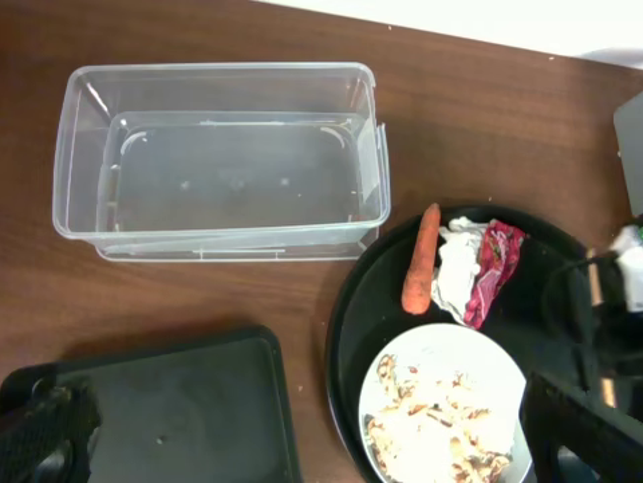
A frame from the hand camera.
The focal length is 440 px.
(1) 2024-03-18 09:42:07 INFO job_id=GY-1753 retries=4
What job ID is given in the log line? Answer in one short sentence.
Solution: The job ID is GY-1753.
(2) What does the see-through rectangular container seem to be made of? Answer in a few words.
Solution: Clear plastic
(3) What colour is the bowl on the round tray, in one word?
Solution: White
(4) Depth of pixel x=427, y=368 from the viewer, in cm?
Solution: Roughly 47.5 centimeters.
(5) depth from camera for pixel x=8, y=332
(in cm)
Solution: Close to 45.9 centimeters.
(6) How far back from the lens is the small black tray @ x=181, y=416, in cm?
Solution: The camera is 44.6 centimeters from the small black tray @ x=181, y=416.
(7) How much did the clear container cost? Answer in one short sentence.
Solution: The photo doesn't show what the container cost, so I can't tell.
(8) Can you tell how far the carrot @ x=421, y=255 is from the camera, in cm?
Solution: It's 48.7 centimeters away.
